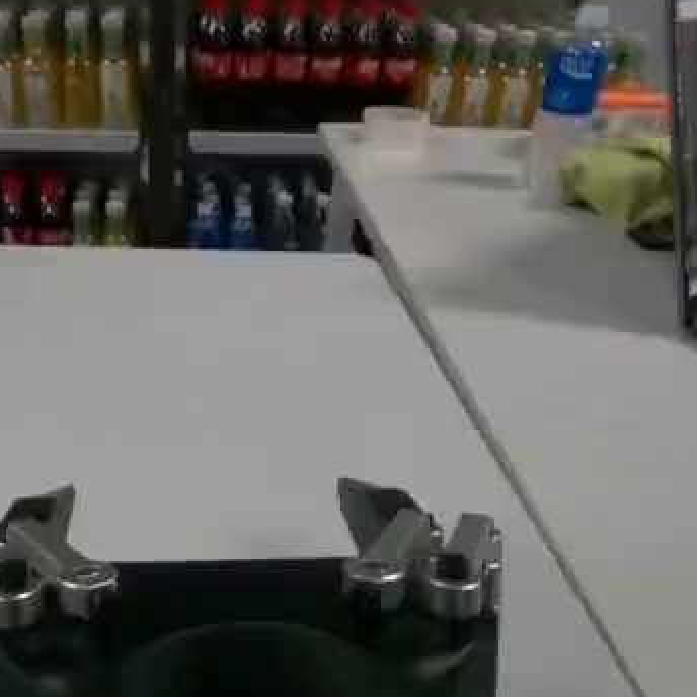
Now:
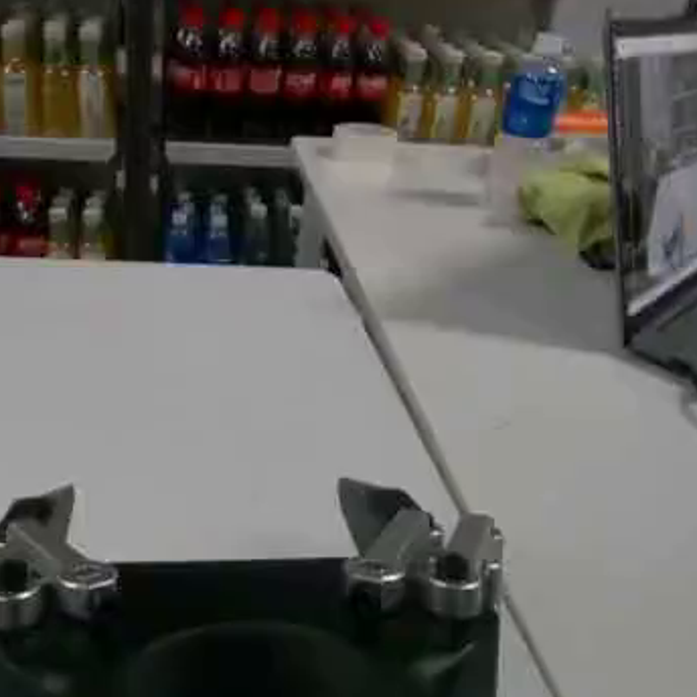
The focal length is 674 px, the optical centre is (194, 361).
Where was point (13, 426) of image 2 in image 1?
[47, 416]
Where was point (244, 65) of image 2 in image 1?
[268, 51]
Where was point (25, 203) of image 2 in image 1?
[48, 197]
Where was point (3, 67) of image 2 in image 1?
[24, 60]
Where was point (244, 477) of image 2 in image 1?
[290, 467]
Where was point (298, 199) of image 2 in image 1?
[326, 186]
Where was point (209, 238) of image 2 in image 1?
[234, 228]
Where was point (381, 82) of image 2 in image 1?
[410, 64]
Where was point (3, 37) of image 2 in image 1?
[24, 29]
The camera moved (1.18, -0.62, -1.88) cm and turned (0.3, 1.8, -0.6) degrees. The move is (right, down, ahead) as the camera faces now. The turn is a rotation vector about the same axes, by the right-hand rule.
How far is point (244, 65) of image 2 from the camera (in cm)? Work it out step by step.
Same point in image 1: (268, 51)
Lens distortion: small
Without the rotation = (268, 51) rotated by (-0.3, -1.8, 0.6) degrees = (250, 57)
Parallax in y = 57 - 65 = -8 px, too small to triangulate
Depth by eye ≈ 127.0 cm
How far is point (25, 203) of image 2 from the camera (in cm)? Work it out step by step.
Same point in image 1: (48, 197)
Lens distortion: small
Without the rotation = (48, 197) rotated by (-0.3, -1.8, 0.6) degrees = (28, 198)
Parallax in y = 198 - 203 = -5 px, too small to triangulate
Depth by eye ≈ 137.1 cm
